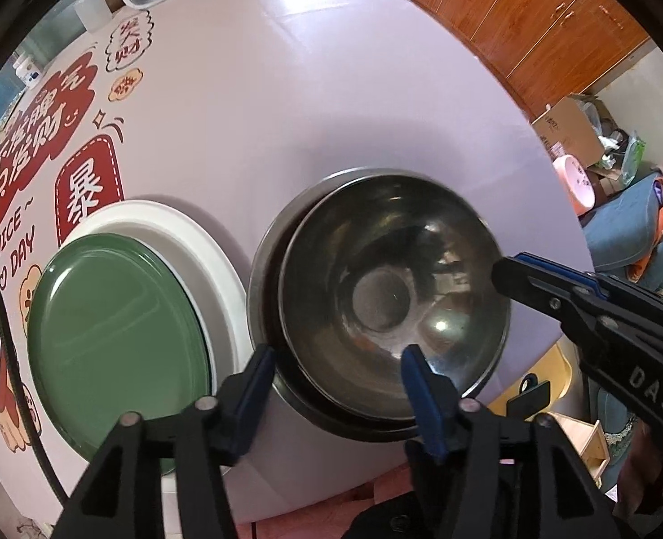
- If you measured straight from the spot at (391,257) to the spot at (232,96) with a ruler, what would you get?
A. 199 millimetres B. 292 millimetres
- A
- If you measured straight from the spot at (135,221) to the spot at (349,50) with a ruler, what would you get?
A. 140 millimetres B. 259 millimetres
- B
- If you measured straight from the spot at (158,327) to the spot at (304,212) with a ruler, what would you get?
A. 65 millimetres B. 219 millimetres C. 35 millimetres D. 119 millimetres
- D
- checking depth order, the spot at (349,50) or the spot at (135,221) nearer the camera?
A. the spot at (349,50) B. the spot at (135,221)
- B
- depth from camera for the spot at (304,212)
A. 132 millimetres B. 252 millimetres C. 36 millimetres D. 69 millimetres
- A
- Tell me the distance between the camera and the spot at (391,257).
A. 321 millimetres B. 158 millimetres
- B
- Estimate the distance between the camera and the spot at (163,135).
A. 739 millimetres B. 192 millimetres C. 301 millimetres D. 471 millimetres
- B
